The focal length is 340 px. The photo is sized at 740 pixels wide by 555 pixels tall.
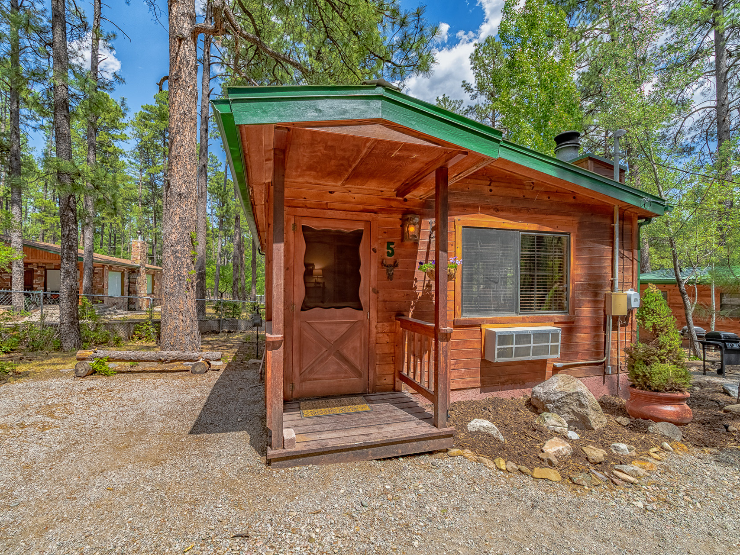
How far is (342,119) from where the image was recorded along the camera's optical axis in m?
2.33

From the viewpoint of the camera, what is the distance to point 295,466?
2.60 metres

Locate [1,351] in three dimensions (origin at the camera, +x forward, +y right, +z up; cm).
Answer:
(638, -677, -136)

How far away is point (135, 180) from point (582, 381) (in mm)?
27566

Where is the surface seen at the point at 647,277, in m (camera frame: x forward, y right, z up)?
(9.78, 8.32, 0.01)

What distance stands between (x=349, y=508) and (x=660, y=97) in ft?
30.7

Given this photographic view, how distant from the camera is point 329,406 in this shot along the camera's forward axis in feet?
11.4

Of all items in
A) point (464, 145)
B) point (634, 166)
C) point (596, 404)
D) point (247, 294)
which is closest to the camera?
point (464, 145)

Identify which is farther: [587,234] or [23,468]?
[587,234]

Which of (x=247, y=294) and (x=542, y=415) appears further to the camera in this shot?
(x=247, y=294)

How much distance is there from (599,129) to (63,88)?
15729mm

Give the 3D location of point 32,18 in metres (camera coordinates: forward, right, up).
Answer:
(7.23, -7.03, 5.40)

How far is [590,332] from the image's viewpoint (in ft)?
15.1

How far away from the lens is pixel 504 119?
12.4 meters

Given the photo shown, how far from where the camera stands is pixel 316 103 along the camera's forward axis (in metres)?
2.30

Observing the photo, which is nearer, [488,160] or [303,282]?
[488,160]

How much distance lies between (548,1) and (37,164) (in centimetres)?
1704

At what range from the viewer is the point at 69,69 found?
6878 mm

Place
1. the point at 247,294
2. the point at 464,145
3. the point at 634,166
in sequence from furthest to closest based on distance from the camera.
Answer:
the point at 247,294 → the point at 634,166 → the point at 464,145

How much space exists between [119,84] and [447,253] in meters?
13.0

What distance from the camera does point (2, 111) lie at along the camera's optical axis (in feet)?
58.7

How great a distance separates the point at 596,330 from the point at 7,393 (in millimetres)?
7888

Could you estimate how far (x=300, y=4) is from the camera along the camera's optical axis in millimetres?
6295
